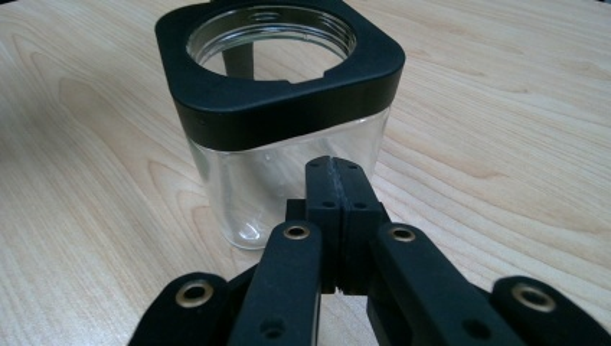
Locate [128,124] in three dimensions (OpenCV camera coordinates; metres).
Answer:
(-0.112, -0.031, 0.199)

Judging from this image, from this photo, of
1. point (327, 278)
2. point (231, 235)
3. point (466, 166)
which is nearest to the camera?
point (327, 278)

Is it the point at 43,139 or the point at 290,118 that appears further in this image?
the point at 43,139

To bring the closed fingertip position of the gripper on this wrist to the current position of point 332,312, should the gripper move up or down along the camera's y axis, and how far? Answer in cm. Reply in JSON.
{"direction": "down", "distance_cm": 4.9}

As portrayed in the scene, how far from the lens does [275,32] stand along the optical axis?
0.141 m

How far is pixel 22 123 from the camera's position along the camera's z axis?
0.201 m

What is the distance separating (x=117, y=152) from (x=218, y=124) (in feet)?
0.421

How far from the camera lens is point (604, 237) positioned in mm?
147

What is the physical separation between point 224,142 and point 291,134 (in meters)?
0.021

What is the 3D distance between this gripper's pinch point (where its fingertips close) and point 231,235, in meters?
0.059

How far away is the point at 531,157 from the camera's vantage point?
181 mm

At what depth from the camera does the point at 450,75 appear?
238 millimetres

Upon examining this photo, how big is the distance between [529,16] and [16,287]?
44.1 cm

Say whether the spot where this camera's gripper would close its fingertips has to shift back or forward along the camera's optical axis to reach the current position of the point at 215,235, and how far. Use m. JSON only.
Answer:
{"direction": "forward", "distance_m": 0.034}

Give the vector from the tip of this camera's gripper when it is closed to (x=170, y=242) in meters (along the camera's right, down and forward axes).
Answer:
(-0.071, 0.026, 0.032)

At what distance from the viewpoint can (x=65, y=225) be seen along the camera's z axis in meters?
0.151

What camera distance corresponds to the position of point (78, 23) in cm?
29.8

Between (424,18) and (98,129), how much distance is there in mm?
299

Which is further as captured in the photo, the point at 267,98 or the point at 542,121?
the point at 542,121

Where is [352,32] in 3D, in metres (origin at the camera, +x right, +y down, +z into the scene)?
(0.018, -0.052, 0.116)

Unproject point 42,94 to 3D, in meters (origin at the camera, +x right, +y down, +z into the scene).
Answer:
(-0.187, -0.056, 0.222)

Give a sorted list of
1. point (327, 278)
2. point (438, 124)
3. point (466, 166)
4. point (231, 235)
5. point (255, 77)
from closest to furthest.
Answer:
point (327, 278) < point (231, 235) < point (466, 166) < point (438, 124) < point (255, 77)

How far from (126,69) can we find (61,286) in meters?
0.174

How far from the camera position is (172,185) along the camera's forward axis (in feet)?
0.546

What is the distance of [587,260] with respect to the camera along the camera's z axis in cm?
13.9

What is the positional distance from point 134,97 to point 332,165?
0.176 metres

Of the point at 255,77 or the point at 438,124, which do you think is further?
the point at 255,77
